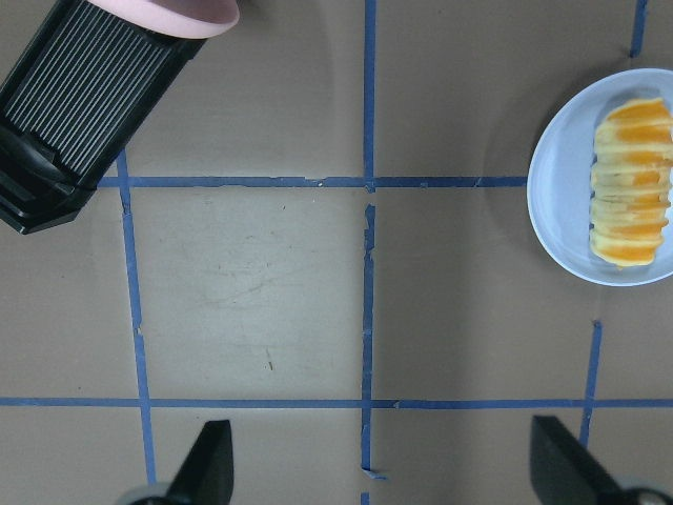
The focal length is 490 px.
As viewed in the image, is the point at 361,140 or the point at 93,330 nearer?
the point at 361,140

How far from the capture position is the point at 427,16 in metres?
0.439

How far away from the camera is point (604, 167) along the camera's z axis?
17.46 inches

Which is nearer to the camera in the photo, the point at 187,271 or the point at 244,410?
the point at 187,271

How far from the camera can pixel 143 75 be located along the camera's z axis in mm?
430

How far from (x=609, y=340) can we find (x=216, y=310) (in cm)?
41.1

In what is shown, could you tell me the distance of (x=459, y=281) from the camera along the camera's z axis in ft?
1.628

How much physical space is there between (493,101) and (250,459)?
1.484 feet

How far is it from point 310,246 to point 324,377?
143 millimetres

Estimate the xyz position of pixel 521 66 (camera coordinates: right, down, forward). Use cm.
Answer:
(16.7, -17.3, 44.8)

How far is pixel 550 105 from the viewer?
456mm

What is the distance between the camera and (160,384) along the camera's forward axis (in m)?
0.524

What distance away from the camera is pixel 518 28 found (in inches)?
17.35

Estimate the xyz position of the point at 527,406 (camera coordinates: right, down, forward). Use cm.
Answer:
(20.3, 16.5, 52.7)

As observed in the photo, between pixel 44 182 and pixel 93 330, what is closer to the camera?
pixel 44 182

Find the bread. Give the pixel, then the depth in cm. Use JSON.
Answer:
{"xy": [631, 181], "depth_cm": 42.6}

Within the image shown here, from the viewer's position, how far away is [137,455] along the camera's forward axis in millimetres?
543

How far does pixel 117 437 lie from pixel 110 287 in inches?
6.80
